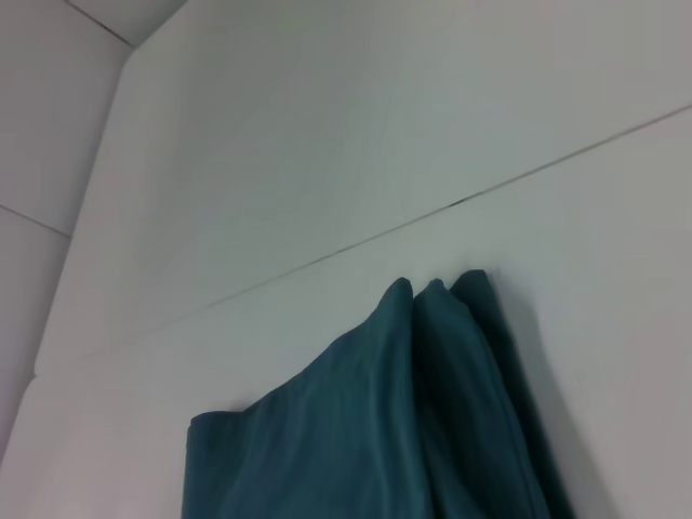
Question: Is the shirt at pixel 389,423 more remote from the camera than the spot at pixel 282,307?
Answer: No

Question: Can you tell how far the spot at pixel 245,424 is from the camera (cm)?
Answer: Around 49.3 cm.

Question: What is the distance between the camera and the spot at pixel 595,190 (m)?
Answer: 0.375 m from the camera.

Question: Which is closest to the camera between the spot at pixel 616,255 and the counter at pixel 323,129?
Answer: Closer: the spot at pixel 616,255

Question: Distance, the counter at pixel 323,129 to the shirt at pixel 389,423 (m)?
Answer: I get 0.340 m.

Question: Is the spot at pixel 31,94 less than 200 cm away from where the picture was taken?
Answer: Yes

